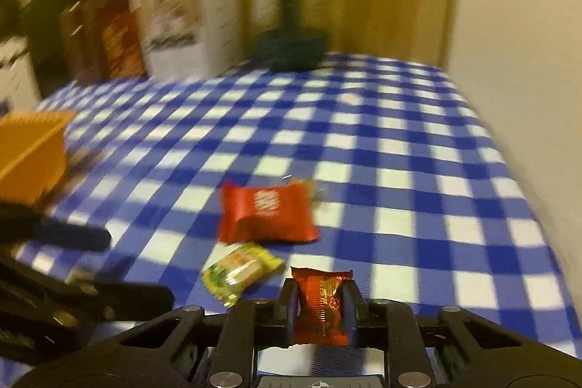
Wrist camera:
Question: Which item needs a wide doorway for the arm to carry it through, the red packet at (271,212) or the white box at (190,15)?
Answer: the white box

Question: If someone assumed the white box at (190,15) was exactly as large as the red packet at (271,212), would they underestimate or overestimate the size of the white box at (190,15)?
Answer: underestimate

